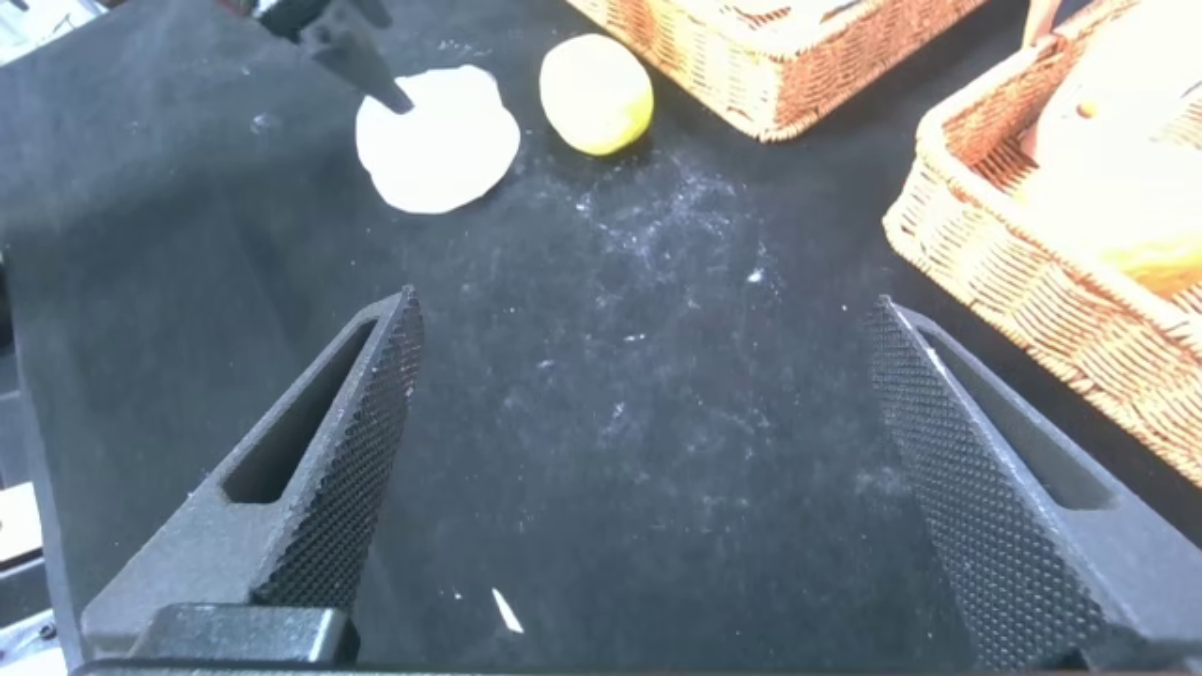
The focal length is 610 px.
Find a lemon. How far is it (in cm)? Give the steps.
Pixel: (594, 83)
Edges: (569, 39), (623, 147)
Size in pixels = sqrt((623 - 569)^2 + (147 - 39)^2) = 121 px
True size: about 7.6 cm
Depth = focal length * true size / size in pixels = 610 * 7.6 / 121 = 38.3 cm
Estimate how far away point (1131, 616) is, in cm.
6.4
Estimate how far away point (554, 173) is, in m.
0.400
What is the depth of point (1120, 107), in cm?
28.4
